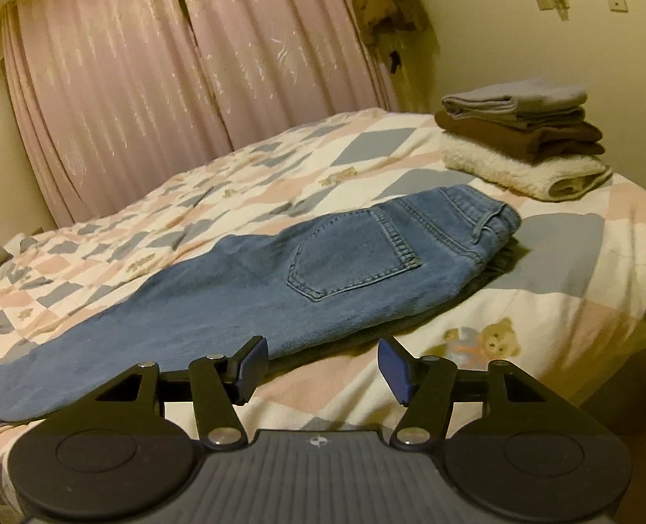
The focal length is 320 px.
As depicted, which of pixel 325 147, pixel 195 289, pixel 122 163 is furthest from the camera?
pixel 122 163

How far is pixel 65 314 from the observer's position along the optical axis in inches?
21.32

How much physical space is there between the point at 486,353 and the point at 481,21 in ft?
6.046

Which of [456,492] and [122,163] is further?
[122,163]

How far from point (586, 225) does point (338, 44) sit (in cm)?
208.4

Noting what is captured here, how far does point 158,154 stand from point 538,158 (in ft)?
6.868

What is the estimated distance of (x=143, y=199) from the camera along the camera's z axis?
4.278 feet

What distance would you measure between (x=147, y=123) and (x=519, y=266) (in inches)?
85.07

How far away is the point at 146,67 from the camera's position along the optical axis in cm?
152.7

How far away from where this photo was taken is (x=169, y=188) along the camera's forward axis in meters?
1.256

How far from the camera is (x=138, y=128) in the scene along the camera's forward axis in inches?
66.75

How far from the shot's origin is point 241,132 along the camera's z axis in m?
1.887

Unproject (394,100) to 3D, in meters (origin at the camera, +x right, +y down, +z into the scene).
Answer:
(0.495, -1.130, 1.985)

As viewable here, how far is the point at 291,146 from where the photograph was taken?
1.164 metres

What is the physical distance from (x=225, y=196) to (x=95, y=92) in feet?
5.547

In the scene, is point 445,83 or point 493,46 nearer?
point 493,46

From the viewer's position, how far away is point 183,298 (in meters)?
0.378

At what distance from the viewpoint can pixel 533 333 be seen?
203mm

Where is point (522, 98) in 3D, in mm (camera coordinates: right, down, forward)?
(260, -216, 315)

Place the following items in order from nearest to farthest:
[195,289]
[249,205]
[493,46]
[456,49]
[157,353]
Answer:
[157,353] → [195,289] → [249,205] → [493,46] → [456,49]

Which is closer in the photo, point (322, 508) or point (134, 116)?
point (322, 508)

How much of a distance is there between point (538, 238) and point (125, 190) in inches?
89.72

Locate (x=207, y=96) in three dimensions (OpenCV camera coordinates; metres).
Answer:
(-0.725, -1.051, 1.721)
